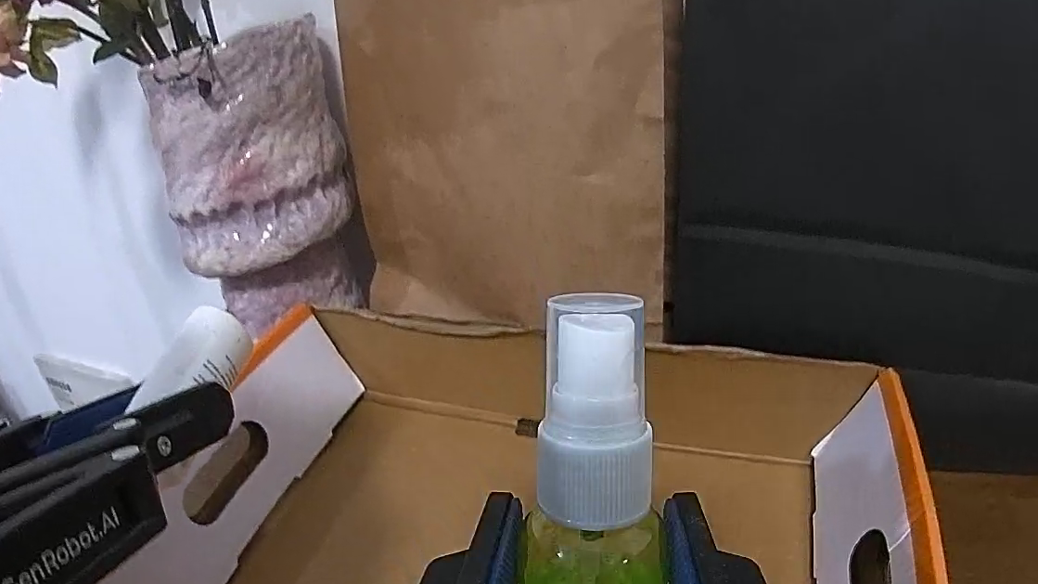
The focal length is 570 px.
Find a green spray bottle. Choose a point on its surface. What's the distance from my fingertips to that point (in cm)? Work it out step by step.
Where the fingertips would meet: at (597, 515), depth ≈ 12.9 cm
Green spray bottle: at (593, 581), depth ≈ 9.6 cm
Ahead = object depth − fingertip depth = 9.6 − 12.9 = -3.3 cm
Right of the fingertips ≈ -0.1 cm
Down from the fingertips ≈ 0.3 cm
Distance = √(ahead² + right² + down²) = √((-3.3)² + (-0.1)² + 0.3²) = 3.3 cm
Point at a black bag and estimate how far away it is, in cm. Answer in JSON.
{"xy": [933, 41], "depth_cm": 17.4}
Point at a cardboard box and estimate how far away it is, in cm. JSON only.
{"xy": [799, 460], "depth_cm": 28.7}
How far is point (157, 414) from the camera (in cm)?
12.2
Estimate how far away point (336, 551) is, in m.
0.250
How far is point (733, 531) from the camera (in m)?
0.257
